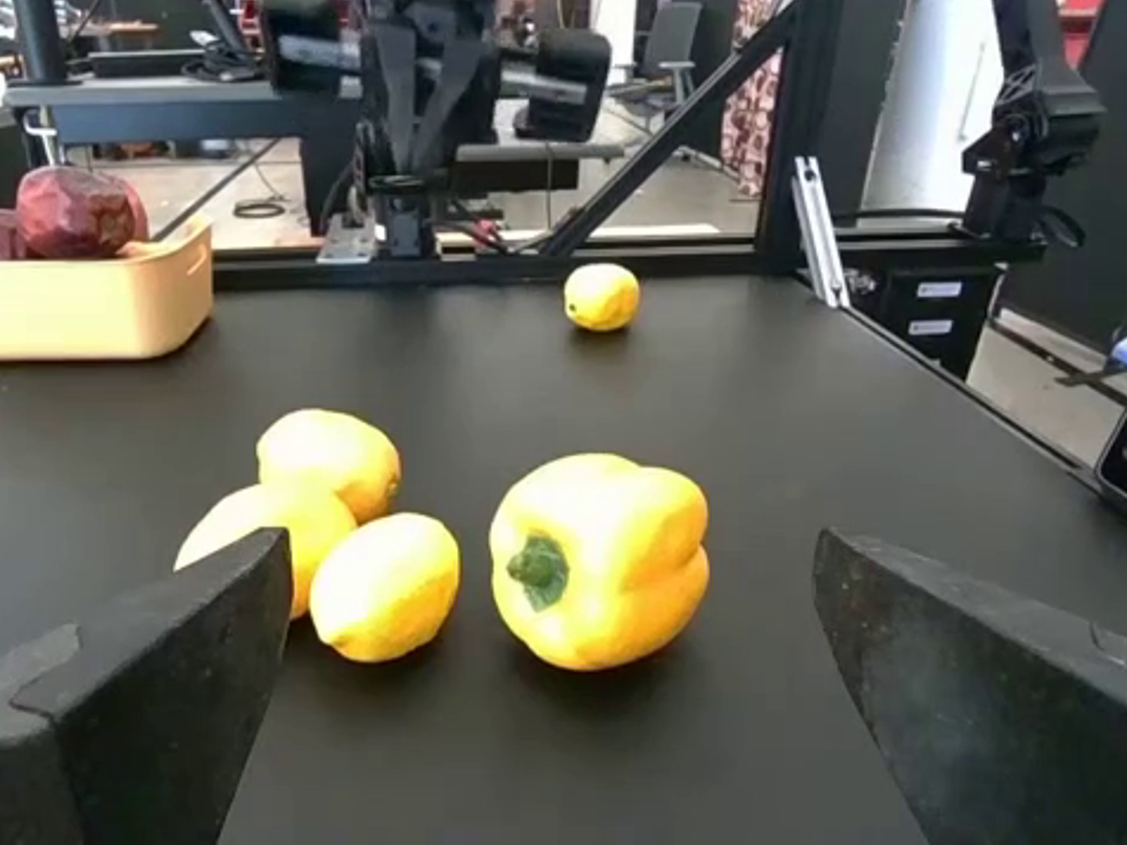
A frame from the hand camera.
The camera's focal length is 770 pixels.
The yellow basket @ [3, 309] and the yellow lemon @ [390, 573] sit about 414 mm from each other.
To grasp the yellow lemon @ [390, 573], the gripper must open about 56 mm.
